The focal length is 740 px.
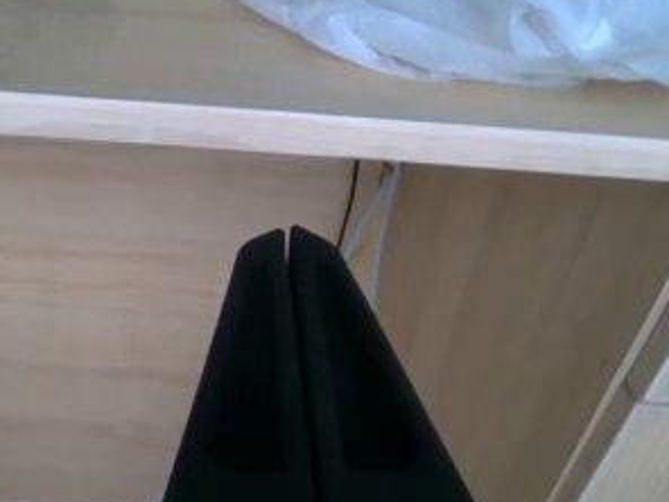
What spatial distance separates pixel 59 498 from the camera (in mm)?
1161

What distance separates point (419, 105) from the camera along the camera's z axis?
30.7cm

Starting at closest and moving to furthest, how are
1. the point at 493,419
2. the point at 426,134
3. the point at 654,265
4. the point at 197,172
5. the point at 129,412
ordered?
the point at 426,134 < the point at 654,265 < the point at 493,419 < the point at 197,172 < the point at 129,412

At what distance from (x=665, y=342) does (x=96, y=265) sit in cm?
70.5

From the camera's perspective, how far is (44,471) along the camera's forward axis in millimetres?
1121

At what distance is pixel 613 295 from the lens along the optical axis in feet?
1.39

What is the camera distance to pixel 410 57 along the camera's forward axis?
32.2 cm

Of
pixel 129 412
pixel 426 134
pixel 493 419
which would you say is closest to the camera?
pixel 426 134

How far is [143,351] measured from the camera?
100.3cm

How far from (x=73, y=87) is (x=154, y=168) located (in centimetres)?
58.6

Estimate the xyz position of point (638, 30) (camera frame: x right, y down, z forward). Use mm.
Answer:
(106, -77, 278)

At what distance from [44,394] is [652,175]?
3.040 feet

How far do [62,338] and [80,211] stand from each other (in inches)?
8.19

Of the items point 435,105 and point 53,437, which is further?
point 53,437

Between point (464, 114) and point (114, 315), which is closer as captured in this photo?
point (464, 114)

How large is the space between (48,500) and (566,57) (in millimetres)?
1150

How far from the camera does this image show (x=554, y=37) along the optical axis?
0.27 metres

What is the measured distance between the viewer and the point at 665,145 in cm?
31.8

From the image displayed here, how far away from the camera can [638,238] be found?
1.339ft

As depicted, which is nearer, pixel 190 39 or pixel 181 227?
pixel 190 39

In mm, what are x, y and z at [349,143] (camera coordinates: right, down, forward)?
(5, -42, 293)

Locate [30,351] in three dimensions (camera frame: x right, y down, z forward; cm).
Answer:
(-42.4, 14.0, 97.8)

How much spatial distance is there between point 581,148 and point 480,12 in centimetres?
6.9
